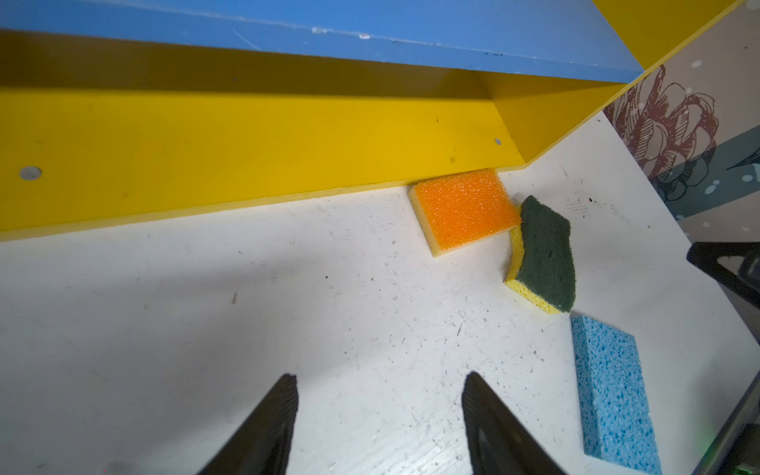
left or right the orange sponge seen at x=465, y=209:
right
left or right the loose wavy sponge seen at x=546, y=255:
right
camera depth of the loose wavy sponge seen at x=546, y=255:
285mm
